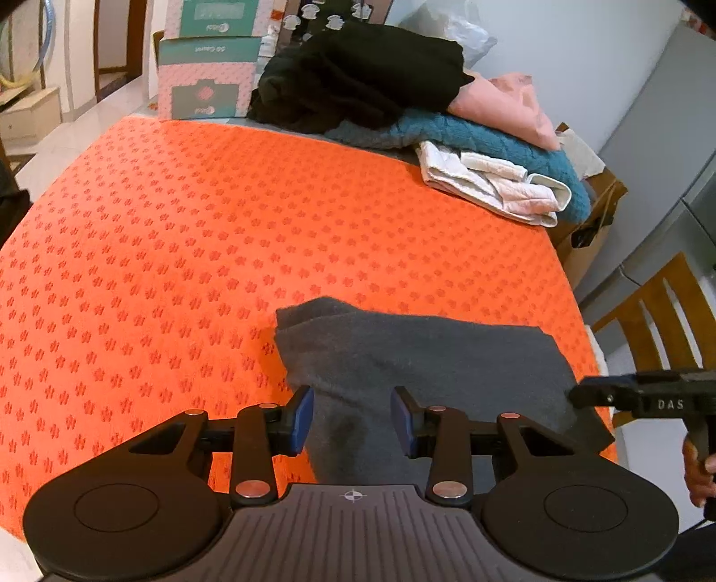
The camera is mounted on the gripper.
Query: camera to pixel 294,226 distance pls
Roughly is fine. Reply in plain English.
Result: The depth is 363 mm.
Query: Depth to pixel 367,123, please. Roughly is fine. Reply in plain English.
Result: It's roughly 469 mm from the lens.
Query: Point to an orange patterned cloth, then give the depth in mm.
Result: 224,233, 329 mm
